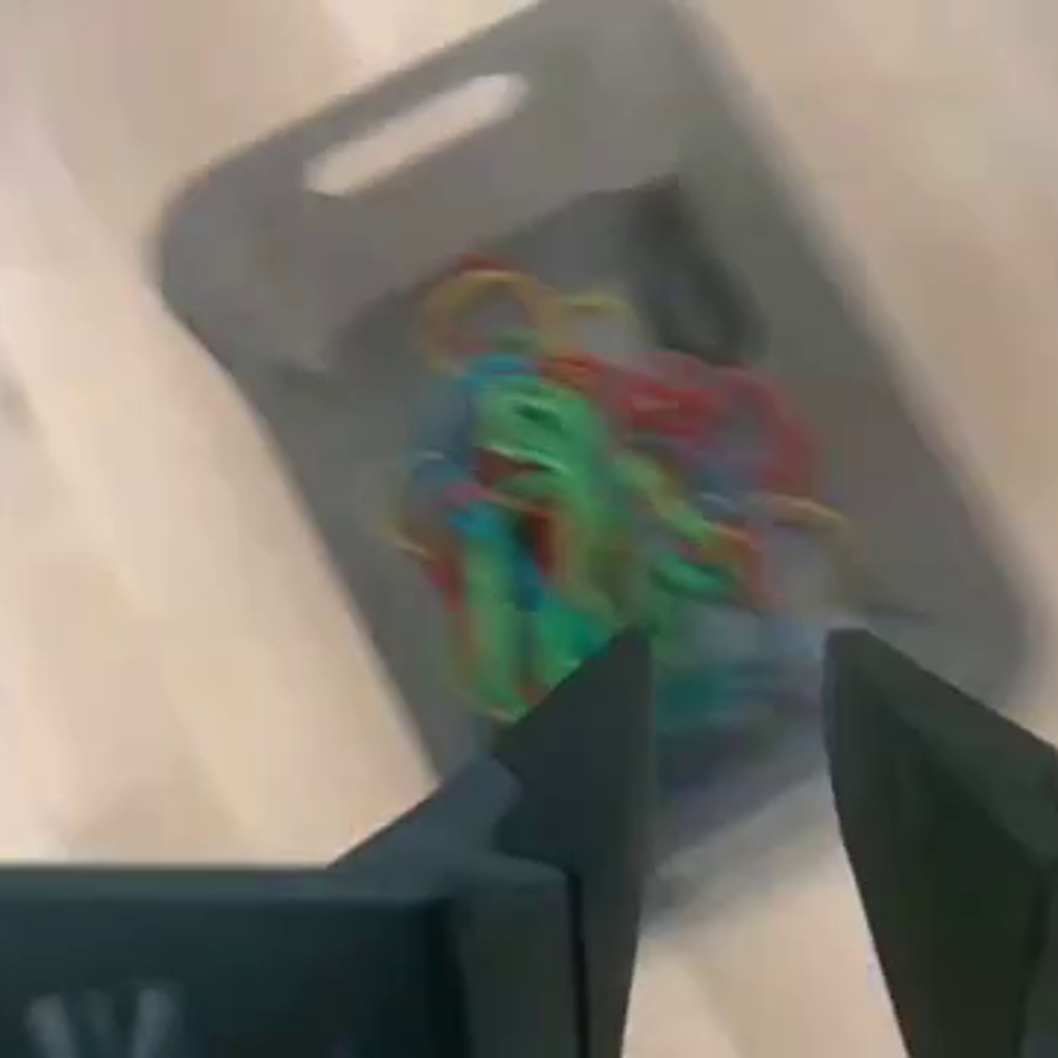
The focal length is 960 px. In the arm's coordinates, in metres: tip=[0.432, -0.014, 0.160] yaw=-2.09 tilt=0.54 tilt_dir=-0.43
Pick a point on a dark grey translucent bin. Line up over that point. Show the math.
Dark grey translucent bin: pixel (615, 180)
Spot straight below the gripper: (697, 694)
Gap right in the image ≈ -0.023 m
Gap up in the image ≈ 0.156 m
Image right, in the arm's axes = (cos(yaw), sin(yaw)) = (cos(-2.09), sin(-2.09)) = (-0.496, -0.868)
Image up, in the arm's axes = (-sin(yaw), cos(yaw)) = (0.868, -0.496)
Move = gap right * image right + gap up * image up = -0.023 * (-0.496, -0.868) + 0.156 * (0.868, -0.496) = (0.147, -0.057) m
Target = tip + move = (0.432, -0.014) + (0.147, -0.057) = (0.579, -0.071) m
Length of the move = sqrt(0.147^2 + (-0.057)^2) = 0.158 m
Already lined up (within 0.02 m)? 0.158 >= 0.02, so no
